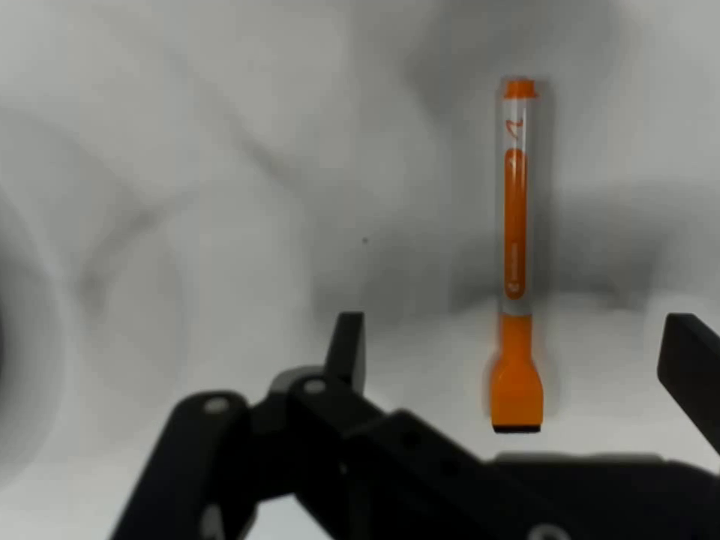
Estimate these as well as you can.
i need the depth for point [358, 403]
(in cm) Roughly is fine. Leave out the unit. 11
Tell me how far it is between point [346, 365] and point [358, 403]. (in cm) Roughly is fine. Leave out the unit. 2
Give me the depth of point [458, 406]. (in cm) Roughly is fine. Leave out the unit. 21
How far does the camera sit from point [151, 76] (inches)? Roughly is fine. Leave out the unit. 7
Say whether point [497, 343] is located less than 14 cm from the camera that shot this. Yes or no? no
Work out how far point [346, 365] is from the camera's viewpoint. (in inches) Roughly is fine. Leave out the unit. 5
